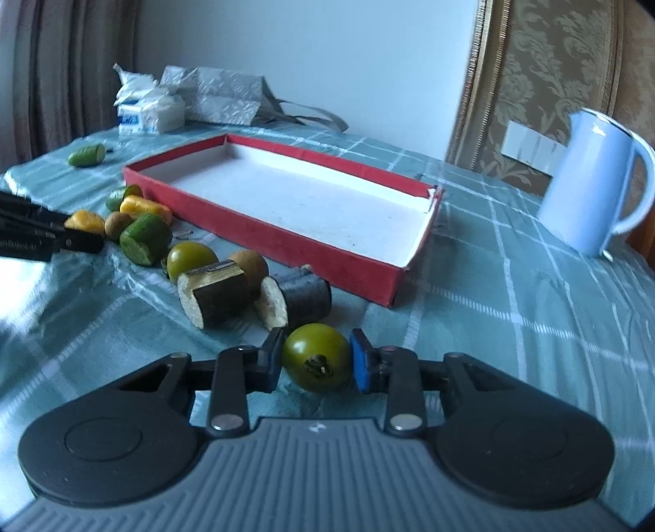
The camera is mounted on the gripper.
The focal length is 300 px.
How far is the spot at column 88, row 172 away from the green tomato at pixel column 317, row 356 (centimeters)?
~45.1 centimetres
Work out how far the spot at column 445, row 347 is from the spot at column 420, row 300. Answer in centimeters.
I'd say 4.6 centimetres.
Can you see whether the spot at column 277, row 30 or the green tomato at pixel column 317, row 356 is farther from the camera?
The spot at column 277, row 30 sits farther back.
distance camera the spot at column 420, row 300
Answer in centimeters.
Looks like 22.2 centimetres.
